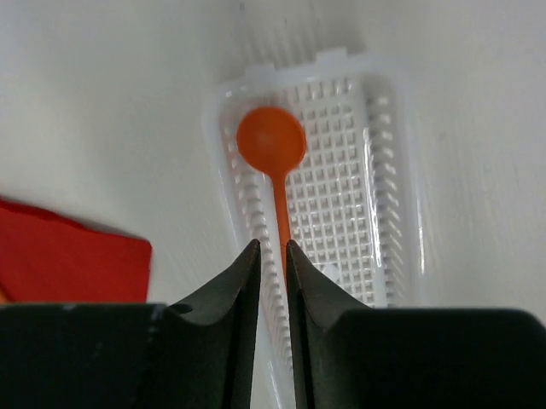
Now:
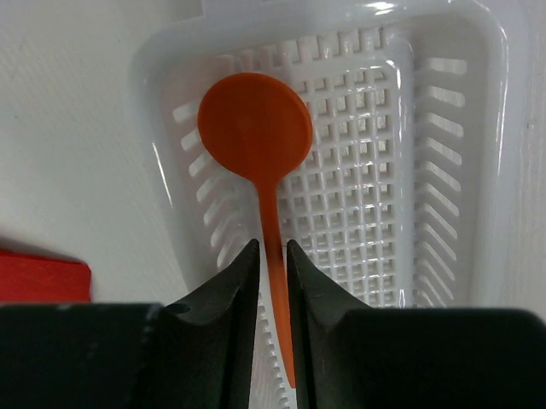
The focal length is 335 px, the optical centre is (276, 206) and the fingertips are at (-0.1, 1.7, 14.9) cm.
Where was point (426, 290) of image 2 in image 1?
[395, 272]
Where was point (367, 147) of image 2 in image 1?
[342, 153]
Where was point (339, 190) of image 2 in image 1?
[326, 182]
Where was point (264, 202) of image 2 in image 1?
[279, 189]
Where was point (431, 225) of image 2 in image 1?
[389, 206]
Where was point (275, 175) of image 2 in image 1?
[283, 171]
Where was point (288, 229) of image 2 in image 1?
[293, 211]
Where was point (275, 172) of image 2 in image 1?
[283, 169]
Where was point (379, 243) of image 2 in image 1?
[355, 220]
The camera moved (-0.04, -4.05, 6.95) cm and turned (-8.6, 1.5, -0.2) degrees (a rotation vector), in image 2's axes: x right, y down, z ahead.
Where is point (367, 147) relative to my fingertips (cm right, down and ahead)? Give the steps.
Same point in image 1: (342, 153)
Lens distortion: small
With the camera's turn undone = (342, 153) rotated by (8.6, -1.5, 0.2) degrees = (335, 100)
Disparity in y = 100 − 147 = -47 px
Pixels from centre = 100 − 206 = -106 px
Depth = (focal length × move down − pixels from centre × move ahead) / disparity = (335 × (-4.05) − (-106) × 6.95) / (-47) = (-1356.75 − (-736.7)) / (-47) = -620.05 / (-47) = 13.2 cm
Right of the camera = (x − centre x) × depth / focal length = (367 − 276) × 13.2 / 335 = 3.6 cm
Down from the camera = (y − centre y) × depth / focal length = (147 − 206) × 13.2 / 335 = -2.3 cm
Offset = (right, down, depth) − fingertips = (3.6, -2.3, 13.2) − (-0.1, 1.7, 14.9) = (3.7, -4.0, -1.7) cm
If I closed now, would that point be between the fingertips? no
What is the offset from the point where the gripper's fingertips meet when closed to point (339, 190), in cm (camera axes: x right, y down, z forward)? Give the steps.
Same point in image 1: (326, 182)
Lens distortion: small
With the camera's turn undone = (326, 182) rotated by (8.6, -1.5, 0.2) degrees = (318, 131)
Disparity in y = 131 − 190 = -59 px
Pixels from centre = 131 − 206 = -75 px
Depth = (focal length × move down − pixels from centre × move ahead) / disparity = (335 × (-4.05) − (-75) × 6.95) / (-59) = (-1356.75 − (-521.25)) / (-59) = -835.5 / (-59) = 14.2 cm
Right of the camera = (x − centre x) × depth / focal length = (339 − 276) × 14.2 / 335 = 2.7 cm
Down from the camera = (y − centre y) × depth / focal length = (190 − 206) × 14.2 / 335 = -0.7 cm
Offset = (right, down, depth) − fingertips = (2.7, -0.7, 14.2) − (-0.1, 1.7, 14.9) = (2.8, -2.4, -0.7) cm
If I closed now, would that point be between the fingertips? no
